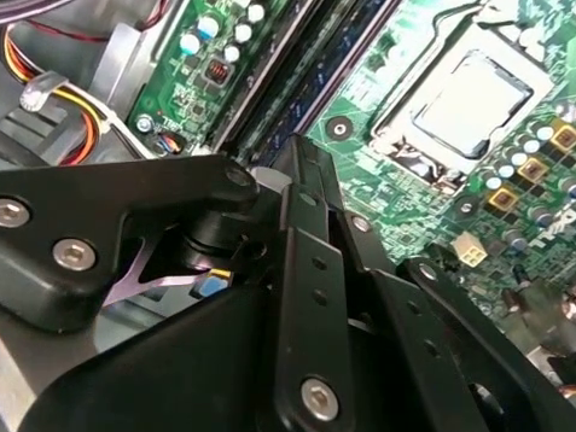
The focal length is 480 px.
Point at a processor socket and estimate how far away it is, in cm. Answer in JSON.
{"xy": [475, 85], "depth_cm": 19.3}
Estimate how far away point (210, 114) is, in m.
0.206
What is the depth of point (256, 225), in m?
0.114
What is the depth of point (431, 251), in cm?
24.0
